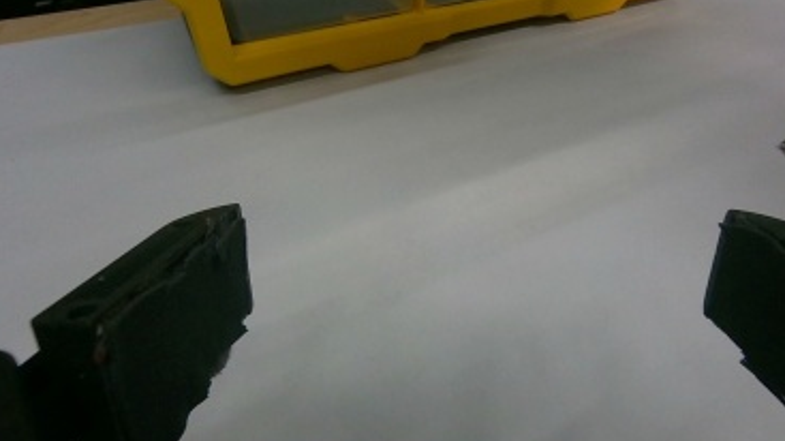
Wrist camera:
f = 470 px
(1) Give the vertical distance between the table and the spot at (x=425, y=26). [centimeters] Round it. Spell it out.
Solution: Two centimetres
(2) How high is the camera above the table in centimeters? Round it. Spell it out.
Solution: Fifteen centimetres
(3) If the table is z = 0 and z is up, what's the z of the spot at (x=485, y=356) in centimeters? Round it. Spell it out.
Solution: Zero centimetres
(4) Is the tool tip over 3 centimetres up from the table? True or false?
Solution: True
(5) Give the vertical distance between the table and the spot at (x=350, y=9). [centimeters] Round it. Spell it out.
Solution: Three centimetres
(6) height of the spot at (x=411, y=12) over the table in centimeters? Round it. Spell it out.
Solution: Three centimetres
